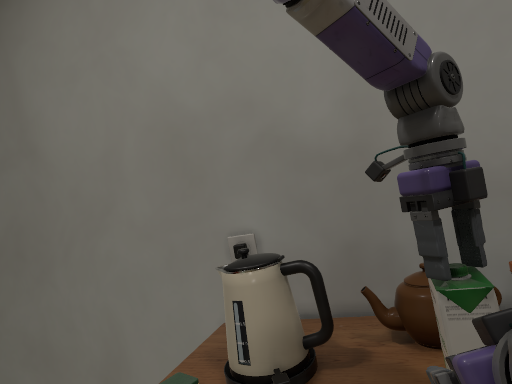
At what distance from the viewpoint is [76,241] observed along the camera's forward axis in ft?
3.855

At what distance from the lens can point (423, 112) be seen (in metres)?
0.402

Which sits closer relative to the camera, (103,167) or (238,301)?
(238,301)

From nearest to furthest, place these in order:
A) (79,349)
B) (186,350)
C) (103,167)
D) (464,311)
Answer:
(464,311)
(186,350)
(103,167)
(79,349)

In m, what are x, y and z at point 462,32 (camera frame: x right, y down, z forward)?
(0.458, -0.354, 0.738)

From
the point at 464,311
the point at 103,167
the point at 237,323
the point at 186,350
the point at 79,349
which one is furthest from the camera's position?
the point at 79,349

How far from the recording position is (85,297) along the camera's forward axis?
1172 mm

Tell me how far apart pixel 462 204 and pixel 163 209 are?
2.708ft

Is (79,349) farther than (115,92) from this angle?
Yes

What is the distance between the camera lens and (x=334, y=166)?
849mm

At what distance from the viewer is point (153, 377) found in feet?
3.553

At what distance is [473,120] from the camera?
73.8 cm

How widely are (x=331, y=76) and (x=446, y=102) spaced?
19.45 inches

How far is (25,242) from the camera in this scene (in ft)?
4.160

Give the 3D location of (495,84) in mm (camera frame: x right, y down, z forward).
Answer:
(519, -233, 721)

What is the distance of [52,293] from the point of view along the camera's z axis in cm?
122.9

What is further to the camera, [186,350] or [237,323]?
[186,350]

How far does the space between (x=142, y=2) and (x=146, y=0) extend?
1.6 centimetres

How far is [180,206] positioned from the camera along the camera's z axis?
1017 millimetres

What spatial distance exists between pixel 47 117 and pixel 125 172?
1.311 ft

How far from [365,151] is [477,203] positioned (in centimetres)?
41.9

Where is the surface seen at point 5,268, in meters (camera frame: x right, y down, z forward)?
(-0.990, 0.302, 1.315)

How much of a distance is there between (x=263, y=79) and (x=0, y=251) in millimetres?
1240
